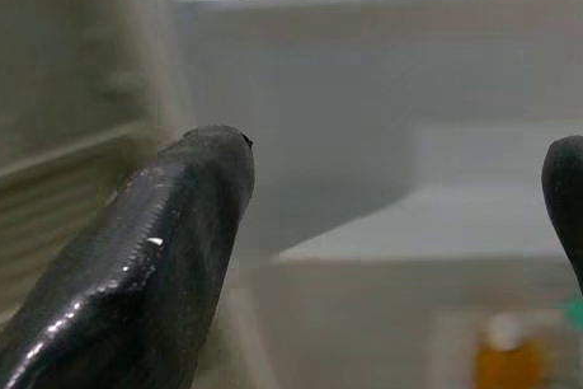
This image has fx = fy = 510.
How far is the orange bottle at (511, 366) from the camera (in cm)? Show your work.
Real span ≈ 6.9 cm
Opposite edges: (474, 366), (542, 366)
Span in pixels = 542 - 474 = 68 px
Depth = focal length * real span / span in pixels = 510 * 6.9 / 68 = 51.8 cm
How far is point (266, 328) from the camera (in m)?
0.451
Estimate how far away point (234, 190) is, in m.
0.091
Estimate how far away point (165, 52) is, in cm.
31.7
